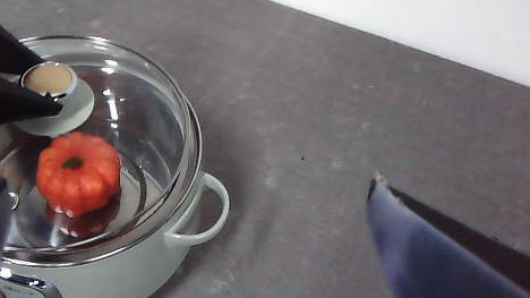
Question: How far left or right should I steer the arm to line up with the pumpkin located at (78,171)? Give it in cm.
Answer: left by 10.3

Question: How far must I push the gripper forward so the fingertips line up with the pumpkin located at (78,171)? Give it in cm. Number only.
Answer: 29.8

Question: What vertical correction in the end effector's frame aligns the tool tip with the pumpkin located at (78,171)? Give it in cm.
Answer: down by 16.5

